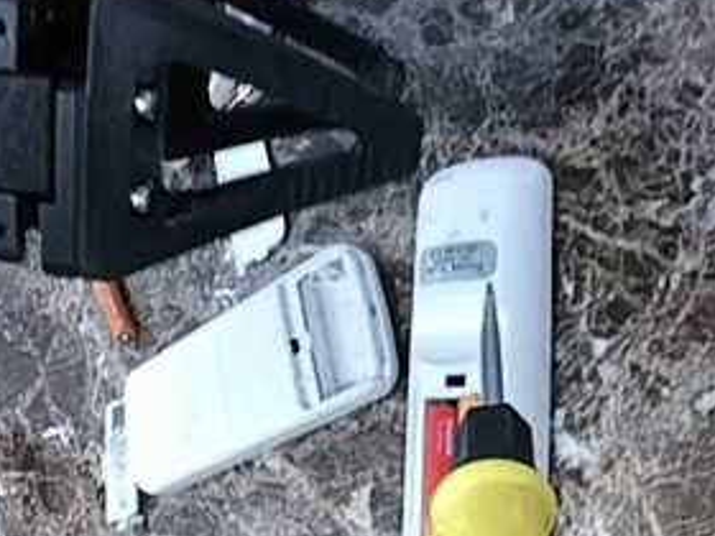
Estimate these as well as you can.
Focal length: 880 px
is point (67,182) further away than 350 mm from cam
Nope
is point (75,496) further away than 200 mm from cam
Yep
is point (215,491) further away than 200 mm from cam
Yep
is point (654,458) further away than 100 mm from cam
Yep
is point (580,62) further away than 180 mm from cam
Yep
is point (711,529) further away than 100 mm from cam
Yep
